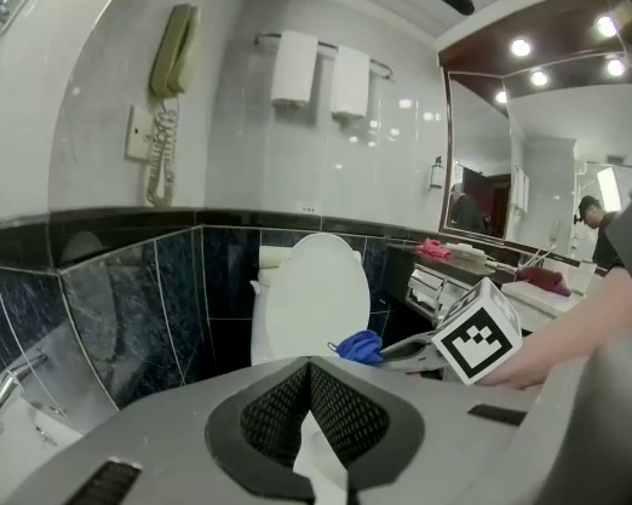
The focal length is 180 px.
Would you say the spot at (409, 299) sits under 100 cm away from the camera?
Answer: yep
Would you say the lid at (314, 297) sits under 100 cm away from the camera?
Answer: yep
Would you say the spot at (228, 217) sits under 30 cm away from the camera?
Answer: nope
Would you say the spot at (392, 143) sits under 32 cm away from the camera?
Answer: nope
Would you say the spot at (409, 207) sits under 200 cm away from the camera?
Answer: yep
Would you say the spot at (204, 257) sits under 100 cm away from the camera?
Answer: yep
